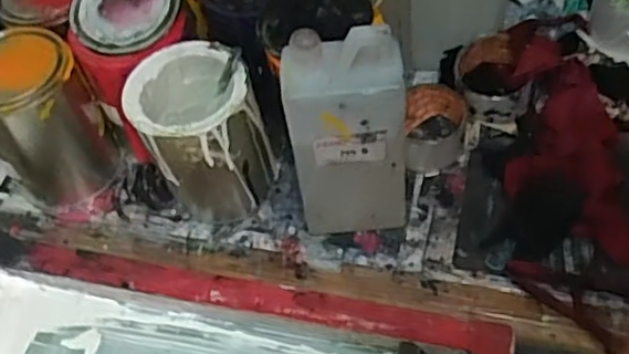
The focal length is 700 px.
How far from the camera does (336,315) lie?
606 millimetres

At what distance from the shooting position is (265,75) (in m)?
0.730

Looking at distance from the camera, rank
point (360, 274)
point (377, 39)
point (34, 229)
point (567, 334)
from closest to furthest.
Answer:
point (377, 39) → point (567, 334) → point (360, 274) → point (34, 229)

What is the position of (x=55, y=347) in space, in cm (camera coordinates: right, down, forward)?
(-22.7, 15.1, 62.5)

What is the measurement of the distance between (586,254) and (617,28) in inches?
11.34

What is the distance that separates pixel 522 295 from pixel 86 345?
1.265ft

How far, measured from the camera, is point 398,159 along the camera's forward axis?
1.928 feet

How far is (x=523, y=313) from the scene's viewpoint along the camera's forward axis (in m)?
0.595

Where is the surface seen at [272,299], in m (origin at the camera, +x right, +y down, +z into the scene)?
(-0.035, 0.105, 0.600)

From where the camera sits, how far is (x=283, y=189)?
70.8cm

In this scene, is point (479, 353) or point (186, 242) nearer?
point (479, 353)

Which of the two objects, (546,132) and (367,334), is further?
(546,132)

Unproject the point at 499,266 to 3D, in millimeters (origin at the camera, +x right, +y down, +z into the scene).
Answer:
(167, 81, 621)

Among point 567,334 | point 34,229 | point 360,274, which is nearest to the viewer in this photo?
point 567,334

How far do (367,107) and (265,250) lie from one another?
0.200 meters

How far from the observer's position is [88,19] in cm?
65.7

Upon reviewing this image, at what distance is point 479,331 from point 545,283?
75mm

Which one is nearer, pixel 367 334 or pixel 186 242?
pixel 367 334

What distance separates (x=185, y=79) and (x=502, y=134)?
1.060 ft

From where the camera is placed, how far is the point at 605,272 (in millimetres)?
603

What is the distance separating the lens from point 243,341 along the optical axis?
605mm

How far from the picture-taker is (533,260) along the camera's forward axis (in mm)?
621

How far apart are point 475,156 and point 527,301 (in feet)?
0.550
